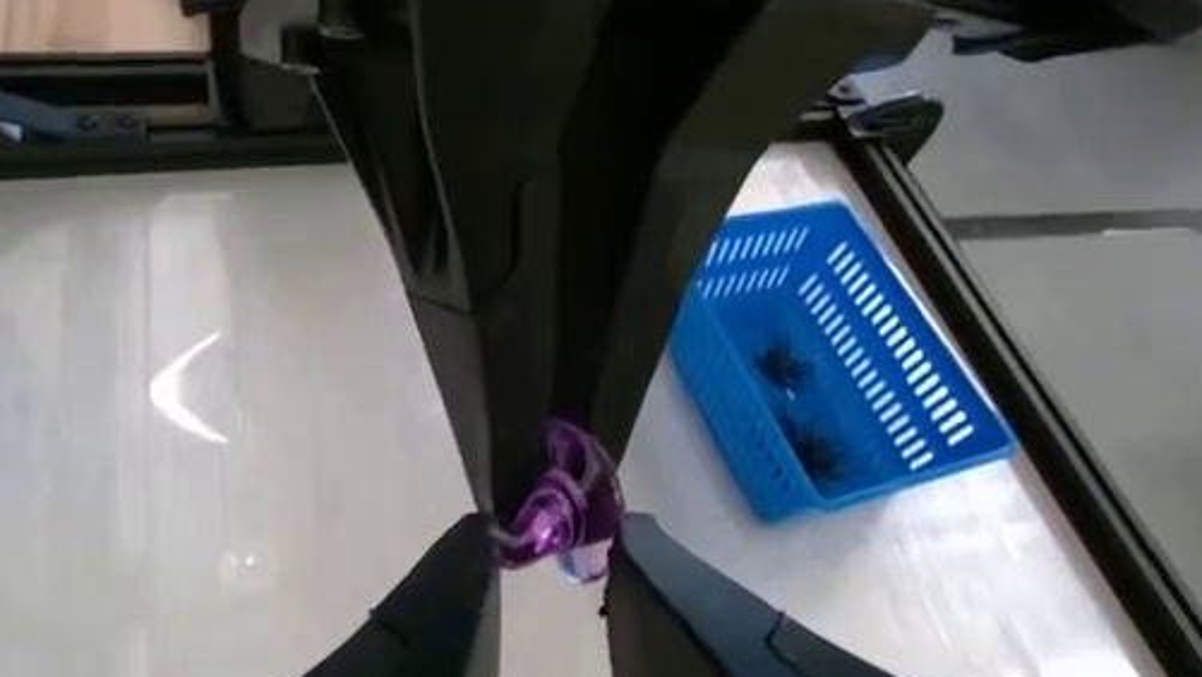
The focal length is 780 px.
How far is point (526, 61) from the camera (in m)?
0.081
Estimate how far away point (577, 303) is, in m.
0.104
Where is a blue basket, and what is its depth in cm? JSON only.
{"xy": [884, 361], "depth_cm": 39.2}
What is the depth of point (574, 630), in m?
0.325
